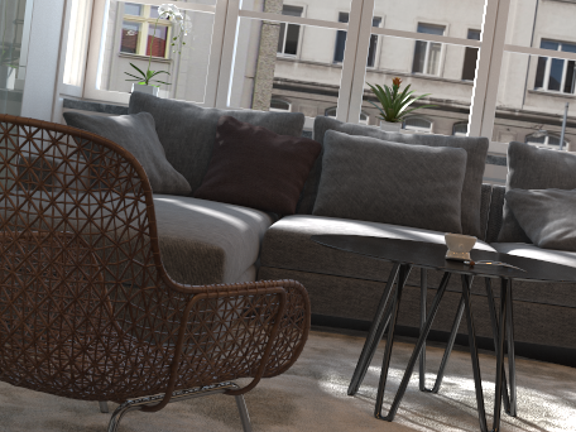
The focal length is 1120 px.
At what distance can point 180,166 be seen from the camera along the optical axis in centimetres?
508

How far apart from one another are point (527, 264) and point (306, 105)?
59111 millimetres

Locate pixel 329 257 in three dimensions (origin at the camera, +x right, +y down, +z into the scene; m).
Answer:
(0.16, 0.16, 4.27)

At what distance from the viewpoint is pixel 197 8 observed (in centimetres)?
580

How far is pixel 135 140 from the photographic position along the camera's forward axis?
192 inches

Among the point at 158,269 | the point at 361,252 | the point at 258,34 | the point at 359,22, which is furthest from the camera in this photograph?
the point at 258,34

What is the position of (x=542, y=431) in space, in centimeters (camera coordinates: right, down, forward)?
(73, 62, 316)

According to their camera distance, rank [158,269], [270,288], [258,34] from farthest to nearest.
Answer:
[258,34]
[270,288]
[158,269]

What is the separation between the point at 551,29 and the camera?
5742 cm

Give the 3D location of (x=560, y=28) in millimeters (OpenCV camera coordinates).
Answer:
(14096, -9715, 57245)

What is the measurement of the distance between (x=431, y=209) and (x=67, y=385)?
2959 millimetres

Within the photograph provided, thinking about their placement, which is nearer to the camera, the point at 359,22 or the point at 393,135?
the point at 393,135

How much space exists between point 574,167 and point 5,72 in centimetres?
253

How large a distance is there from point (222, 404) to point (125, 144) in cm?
202

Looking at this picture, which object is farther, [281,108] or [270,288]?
[281,108]

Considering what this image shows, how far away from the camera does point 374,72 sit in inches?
2394

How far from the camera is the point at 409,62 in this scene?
197 ft

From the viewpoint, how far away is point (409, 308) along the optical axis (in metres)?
4.26

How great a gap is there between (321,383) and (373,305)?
861 mm

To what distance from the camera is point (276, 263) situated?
429cm

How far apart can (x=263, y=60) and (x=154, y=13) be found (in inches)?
272

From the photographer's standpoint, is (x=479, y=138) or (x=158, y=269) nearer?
(x=158, y=269)

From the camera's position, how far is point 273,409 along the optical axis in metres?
3.03
